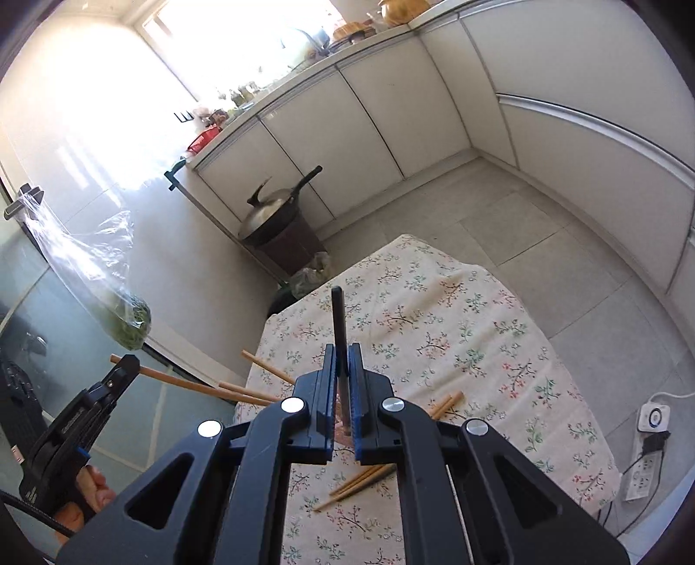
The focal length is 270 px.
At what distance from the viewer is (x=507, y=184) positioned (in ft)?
3.041

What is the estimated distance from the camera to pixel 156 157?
83.6cm

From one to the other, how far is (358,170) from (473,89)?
0.659 metres

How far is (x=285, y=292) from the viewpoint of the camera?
1110 millimetres

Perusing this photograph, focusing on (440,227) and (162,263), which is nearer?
(162,263)

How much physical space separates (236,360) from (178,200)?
0.679 metres

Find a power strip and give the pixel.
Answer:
(643,470)

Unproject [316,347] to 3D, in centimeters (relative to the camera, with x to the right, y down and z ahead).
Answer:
(-5.5, 12.6, 55.2)

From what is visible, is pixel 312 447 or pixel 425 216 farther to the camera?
pixel 425 216

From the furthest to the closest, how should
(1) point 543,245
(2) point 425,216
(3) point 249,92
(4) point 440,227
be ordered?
1. (3) point 249,92
2. (2) point 425,216
3. (4) point 440,227
4. (1) point 543,245

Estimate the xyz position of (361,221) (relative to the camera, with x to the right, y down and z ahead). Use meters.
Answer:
(0.097, -0.347, 1.368)

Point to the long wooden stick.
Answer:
[183,383]

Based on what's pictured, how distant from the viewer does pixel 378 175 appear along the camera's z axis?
1.203 meters

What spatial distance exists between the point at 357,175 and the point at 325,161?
0.546ft

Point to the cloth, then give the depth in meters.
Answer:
(456, 326), 0.413 meters

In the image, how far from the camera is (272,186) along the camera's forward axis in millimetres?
1171

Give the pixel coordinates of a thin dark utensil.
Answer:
(338,317)

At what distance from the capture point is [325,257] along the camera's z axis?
112.7 centimetres

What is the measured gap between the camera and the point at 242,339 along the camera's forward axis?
929 millimetres

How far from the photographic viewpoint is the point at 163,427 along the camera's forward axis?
399mm

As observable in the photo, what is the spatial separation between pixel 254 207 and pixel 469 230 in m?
0.866
